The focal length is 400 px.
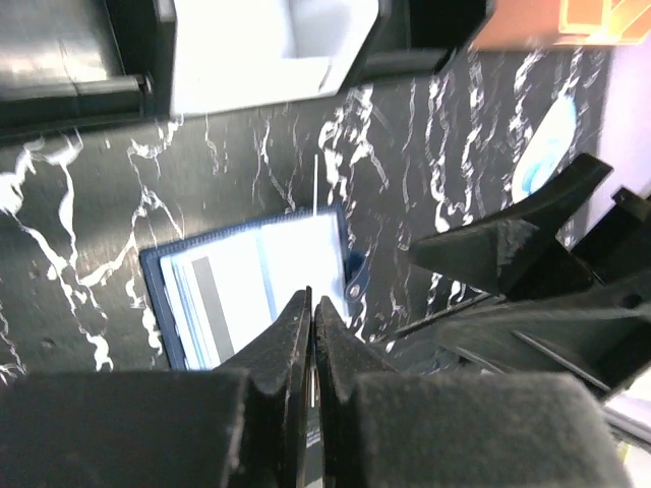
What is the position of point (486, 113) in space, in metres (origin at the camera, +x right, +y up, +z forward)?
(0.187, 0.149, 0.441)

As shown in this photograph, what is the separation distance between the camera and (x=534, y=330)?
0.599ft

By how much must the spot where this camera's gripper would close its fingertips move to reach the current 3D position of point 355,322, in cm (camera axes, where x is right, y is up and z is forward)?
(3.8, -5.5, 24.1)

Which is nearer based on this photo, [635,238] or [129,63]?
[635,238]

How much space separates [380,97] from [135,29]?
0.700ft

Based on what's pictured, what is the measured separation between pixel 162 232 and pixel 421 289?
0.931 ft

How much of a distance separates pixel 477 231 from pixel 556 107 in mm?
401

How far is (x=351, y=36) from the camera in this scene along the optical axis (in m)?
0.24

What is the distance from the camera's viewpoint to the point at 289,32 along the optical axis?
285 mm

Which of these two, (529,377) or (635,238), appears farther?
(635,238)

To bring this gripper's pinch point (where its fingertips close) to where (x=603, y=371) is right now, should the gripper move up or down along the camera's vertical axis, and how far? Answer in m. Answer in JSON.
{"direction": "down", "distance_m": 0.039}

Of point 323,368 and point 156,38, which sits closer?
point 323,368

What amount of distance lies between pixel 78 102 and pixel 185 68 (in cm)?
5.3

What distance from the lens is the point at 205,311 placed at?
0.28 metres

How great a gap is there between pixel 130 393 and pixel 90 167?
9.49 inches

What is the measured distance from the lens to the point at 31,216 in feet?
0.73

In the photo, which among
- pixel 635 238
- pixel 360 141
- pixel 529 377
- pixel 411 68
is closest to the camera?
pixel 529 377

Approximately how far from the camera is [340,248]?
1.131 feet

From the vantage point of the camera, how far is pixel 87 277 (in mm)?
245

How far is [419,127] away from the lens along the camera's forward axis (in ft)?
1.26

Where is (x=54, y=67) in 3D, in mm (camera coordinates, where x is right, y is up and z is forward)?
(-143, 97, 213)

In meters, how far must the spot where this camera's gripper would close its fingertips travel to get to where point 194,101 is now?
0.14

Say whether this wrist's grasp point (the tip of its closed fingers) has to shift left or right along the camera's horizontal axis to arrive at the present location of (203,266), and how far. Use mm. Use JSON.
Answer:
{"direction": "left", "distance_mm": 76}

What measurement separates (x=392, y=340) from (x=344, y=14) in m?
0.31

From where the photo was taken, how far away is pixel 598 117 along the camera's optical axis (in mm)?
599

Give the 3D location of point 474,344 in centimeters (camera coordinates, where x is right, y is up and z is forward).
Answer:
(7.4, -4.6, 18.8)

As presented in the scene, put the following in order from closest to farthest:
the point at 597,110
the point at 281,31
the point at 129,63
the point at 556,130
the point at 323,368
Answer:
1. the point at 323,368
2. the point at 129,63
3. the point at 281,31
4. the point at 556,130
5. the point at 597,110
